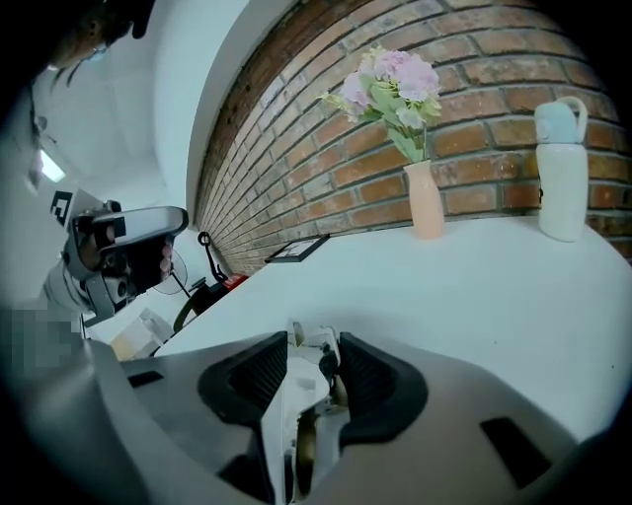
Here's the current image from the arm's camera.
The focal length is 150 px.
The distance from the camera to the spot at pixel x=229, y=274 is 183.0 cm.
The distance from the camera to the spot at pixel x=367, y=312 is 16.0 cm.
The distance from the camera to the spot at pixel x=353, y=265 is 26.6 cm.
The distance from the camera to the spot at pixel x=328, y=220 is 45.1 cm.
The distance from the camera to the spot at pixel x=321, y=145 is 33.3 cm.
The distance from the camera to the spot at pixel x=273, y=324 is 20.7 cm.
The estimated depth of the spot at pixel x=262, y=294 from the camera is 30.9 cm.
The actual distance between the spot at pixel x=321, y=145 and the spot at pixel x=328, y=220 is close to 21.3 cm.
